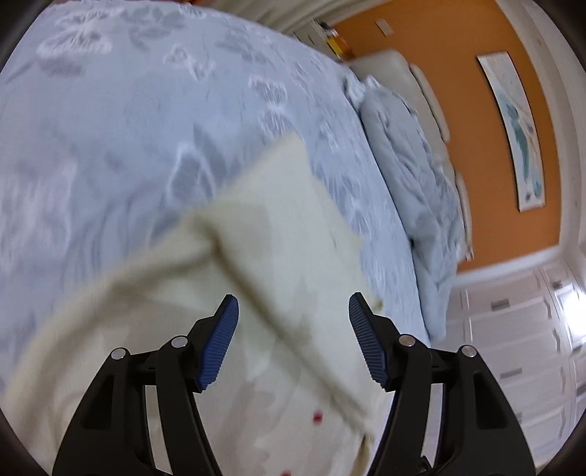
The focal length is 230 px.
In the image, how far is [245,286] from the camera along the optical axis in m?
0.172

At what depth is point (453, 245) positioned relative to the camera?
1.345 metres

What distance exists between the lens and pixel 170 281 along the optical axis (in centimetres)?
13.2

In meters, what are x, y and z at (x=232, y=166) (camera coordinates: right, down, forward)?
(-0.056, -0.068, 0.199)

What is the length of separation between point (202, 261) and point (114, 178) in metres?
0.087

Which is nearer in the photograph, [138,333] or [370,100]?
[138,333]

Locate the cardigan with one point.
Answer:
(278,256)

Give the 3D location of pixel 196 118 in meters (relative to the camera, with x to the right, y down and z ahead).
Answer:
(-0.088, -0.110, 0.173)

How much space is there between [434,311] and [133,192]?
1.333 metres

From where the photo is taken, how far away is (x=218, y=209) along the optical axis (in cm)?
16.1

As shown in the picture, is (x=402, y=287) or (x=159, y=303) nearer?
(x=159, y=303)

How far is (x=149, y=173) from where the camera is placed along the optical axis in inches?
5.21

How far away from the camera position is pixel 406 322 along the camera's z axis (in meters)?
0.640

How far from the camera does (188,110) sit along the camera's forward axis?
6.56 inches

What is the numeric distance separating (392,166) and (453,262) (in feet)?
3.626

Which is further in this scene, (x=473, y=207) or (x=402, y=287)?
(x=473, y=207)

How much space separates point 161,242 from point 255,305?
9.1 centimetres

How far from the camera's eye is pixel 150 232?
0.418 ft
